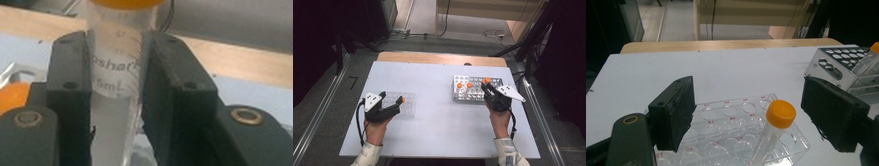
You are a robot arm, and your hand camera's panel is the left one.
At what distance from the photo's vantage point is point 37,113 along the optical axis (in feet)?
0.242

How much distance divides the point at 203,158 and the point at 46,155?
0.129ft

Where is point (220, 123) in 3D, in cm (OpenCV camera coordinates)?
(1.4, 0.8, 7.6)

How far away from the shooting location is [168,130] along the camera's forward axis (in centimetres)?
8.5

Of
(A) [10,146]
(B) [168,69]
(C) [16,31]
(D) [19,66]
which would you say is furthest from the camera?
(C) [16,31]

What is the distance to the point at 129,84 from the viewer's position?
9.2 centimetres

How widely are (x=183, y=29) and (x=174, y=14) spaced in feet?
0.488

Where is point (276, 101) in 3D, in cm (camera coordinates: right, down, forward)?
(12.5, 1.7, 37.8)

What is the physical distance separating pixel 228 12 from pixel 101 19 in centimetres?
200.0

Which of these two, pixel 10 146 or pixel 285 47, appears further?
pixel 285 47

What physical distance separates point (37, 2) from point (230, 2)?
1.065m

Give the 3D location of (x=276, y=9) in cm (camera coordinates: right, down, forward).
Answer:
(69.5, -40.2, 208.1)

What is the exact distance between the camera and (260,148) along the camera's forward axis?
0.225 feet

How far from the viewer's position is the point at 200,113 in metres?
0.081

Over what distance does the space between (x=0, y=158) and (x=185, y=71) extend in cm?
4.5

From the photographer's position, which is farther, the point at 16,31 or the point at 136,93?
the point at 16,31

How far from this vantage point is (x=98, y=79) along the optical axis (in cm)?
9.1

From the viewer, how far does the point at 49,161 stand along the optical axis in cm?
6.1

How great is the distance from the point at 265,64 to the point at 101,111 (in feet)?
1.279

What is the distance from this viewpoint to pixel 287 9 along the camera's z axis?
6.864 feet

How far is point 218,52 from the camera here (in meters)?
0.469

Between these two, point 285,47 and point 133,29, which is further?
point 285,47

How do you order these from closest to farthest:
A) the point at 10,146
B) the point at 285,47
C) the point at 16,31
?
the point at 10,146 < the point at 16,31 < the point at 285,47
